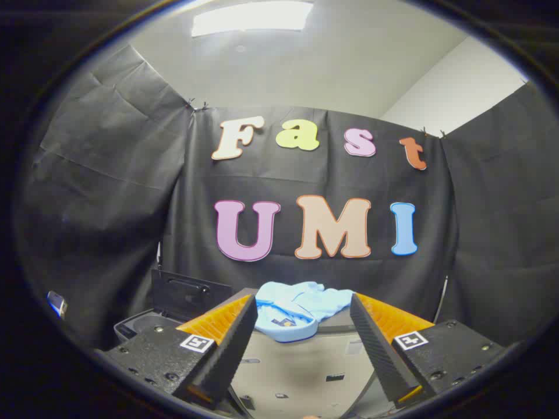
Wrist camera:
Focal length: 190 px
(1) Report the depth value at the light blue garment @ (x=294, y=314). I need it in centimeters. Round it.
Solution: roughly 28 centimeters
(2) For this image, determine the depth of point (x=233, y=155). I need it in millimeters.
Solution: roughly 892 millimeters
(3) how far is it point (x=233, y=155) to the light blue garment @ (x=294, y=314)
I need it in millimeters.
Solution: roughly 834 millimeters
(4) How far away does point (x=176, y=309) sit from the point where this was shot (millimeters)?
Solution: roughly 523 millimeters
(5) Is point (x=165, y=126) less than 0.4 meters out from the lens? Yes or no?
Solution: no
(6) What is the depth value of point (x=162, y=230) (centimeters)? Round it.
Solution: roughly 77 centimeters
